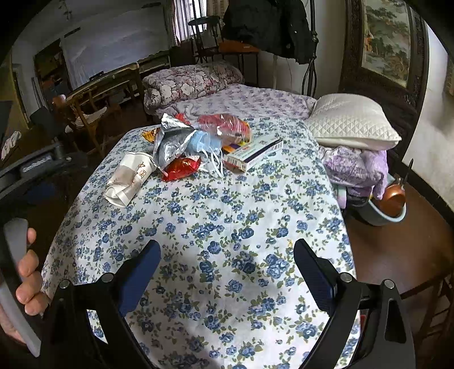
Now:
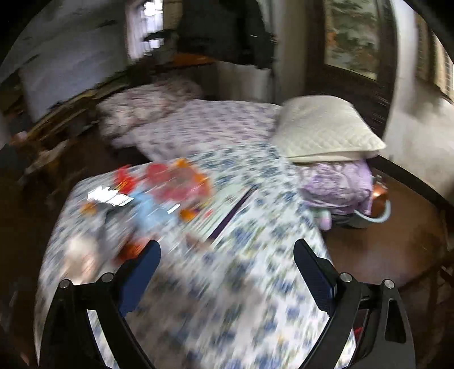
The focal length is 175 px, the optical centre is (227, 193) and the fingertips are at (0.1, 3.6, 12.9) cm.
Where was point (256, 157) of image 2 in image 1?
[288, 125]
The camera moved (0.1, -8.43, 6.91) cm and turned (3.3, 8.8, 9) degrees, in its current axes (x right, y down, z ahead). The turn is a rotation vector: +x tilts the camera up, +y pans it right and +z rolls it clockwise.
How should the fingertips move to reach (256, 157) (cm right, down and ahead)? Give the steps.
Same point in image 1: (288, 125)
Lens distortion: too large to triangulate
Estimated depth ≈ 33.0 cm
Right of the camera ≈ 5.6 cm
Down from the camera ≈ -7.1 cm
From the fingertips = (right, down, depth) − fingertips = (5.6, -7.1, 33.0) − (0.1, 3.6, 12.9) = (5.5, -10.7, 20.1) cm
Between the fingers? no
